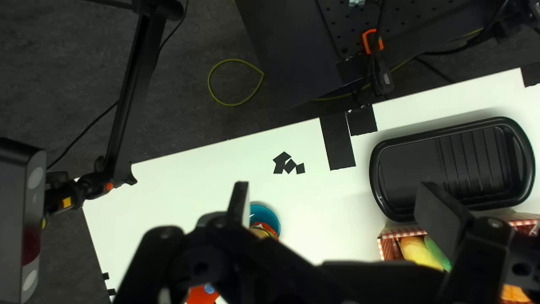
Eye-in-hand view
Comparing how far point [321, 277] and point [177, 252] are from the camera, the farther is point [177, 252].
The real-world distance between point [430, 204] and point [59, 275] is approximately 248 centimetres.
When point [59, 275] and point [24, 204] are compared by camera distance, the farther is point [59, 275].
